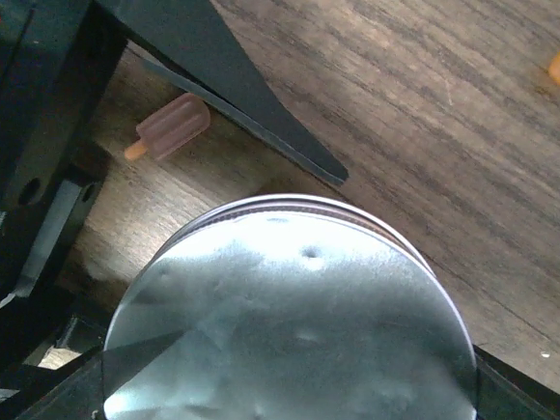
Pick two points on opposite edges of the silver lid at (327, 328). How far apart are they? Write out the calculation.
Actual size: about 7.5 cm
Edges: (110, 328), (465, 329)
Size in pixels = sqrt((465 - 110)^2 + (329 - 328)^2) = 355 px
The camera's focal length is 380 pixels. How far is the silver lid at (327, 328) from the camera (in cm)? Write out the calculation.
Depth = focal length * actual size / size in pixels = 380 * 7.5 / 355 = 8.0 cm
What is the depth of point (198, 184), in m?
0.15
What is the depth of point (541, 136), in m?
0.13
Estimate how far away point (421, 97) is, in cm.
13.5
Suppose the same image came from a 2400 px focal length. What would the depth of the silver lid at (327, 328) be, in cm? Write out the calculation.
Depth = focal length * actual size / size in pixels = 2400 * 7.5 / 355 = 50.7 cm
